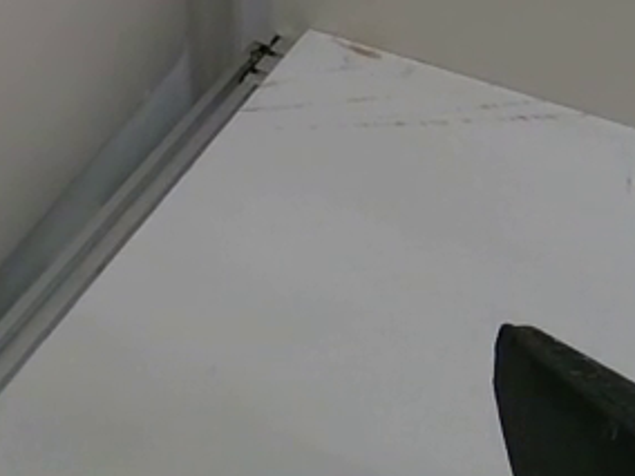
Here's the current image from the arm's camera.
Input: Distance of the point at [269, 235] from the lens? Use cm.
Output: ~60.1 centimetres
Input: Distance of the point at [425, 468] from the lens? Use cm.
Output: ~48.6 centimetres
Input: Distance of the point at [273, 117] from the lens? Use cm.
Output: ~68.7 centimetres
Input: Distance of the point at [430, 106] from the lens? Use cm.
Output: ~70.6 centimetres
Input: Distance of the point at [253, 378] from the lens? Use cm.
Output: ~52.0 centimetres
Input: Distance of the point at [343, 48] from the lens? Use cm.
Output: ~75.4 centimetres
